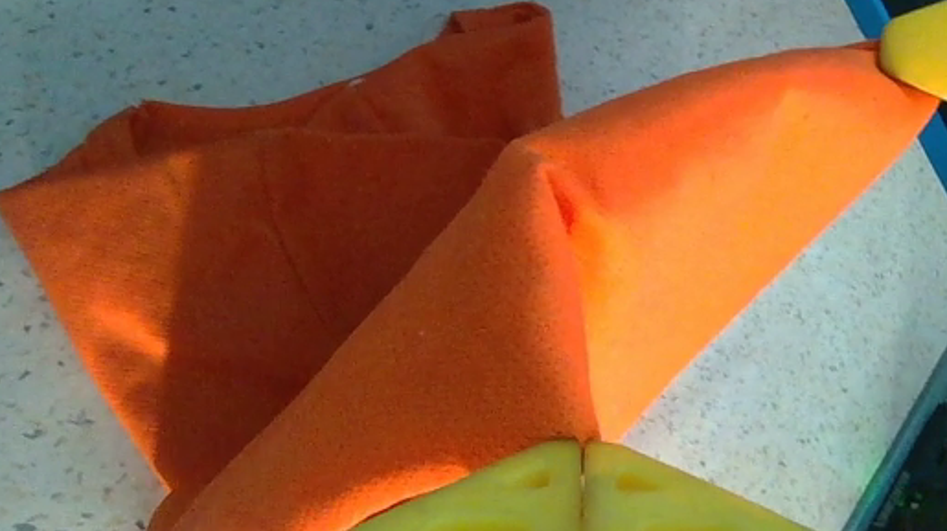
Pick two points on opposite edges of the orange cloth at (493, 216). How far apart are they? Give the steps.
True span: about 24.7 cm
Edge pixels: (108, 398), (852, 47)
Span in pixels = sqrt((852 - 108)^2 + (398 - 47)^2) = 823 px
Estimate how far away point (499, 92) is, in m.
0.32
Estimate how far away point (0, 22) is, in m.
0.23
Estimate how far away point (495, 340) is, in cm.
11.1
